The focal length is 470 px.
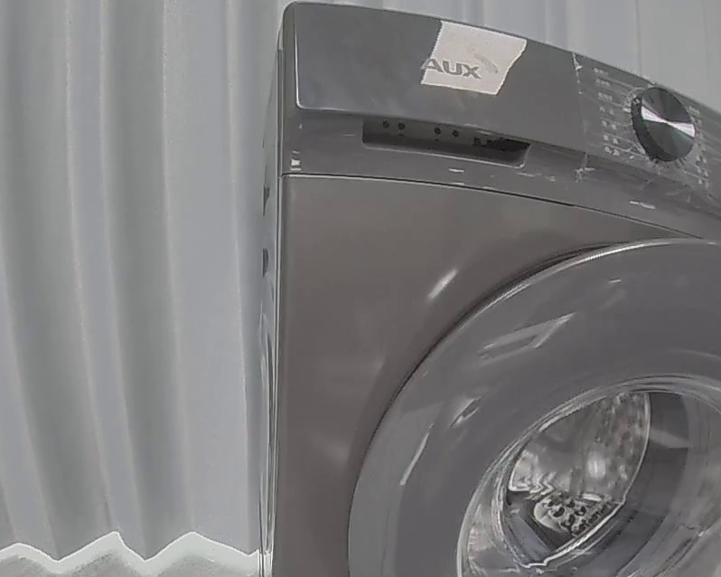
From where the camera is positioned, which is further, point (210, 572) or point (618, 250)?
point (210, 572)

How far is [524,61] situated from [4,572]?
119.0cm

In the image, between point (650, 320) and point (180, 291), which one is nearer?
point (650, 320)

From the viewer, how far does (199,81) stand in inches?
30.13

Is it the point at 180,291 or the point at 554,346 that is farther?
the point at 180,291

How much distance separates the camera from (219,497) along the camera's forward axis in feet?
2.682

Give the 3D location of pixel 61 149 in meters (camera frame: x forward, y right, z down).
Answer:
(0.730, -0.491, -0.271)

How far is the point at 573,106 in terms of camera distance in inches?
14.01

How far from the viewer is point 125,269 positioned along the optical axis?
2.465 feet

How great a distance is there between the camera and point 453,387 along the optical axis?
0.336 meters

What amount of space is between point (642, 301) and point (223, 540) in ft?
2.752

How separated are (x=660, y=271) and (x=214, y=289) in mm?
646

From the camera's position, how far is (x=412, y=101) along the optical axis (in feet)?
1.064

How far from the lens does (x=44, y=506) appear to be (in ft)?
2.353

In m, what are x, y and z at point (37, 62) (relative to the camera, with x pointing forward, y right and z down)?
(0.697, -0.516, -0.432)

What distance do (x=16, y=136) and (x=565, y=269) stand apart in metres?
0.831

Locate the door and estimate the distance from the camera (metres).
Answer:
(632, 492), 0.507 metres

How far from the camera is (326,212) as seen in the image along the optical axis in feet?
1.083
